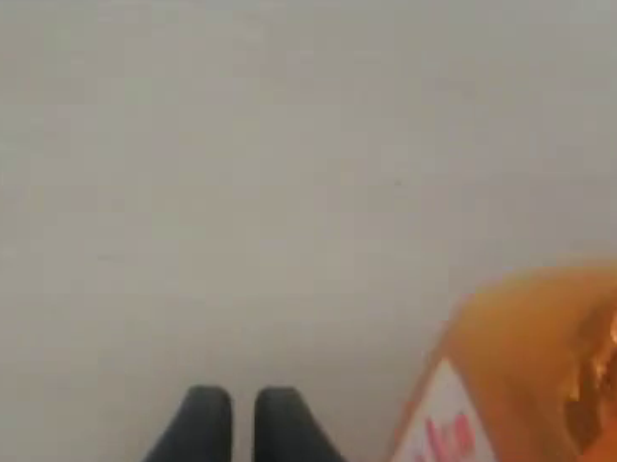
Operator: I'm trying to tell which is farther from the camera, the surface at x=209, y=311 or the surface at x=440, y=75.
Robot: surface at x=440, y=75
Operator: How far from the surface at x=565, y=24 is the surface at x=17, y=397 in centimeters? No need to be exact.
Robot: 45
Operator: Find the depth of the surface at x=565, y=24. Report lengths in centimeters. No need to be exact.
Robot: 61
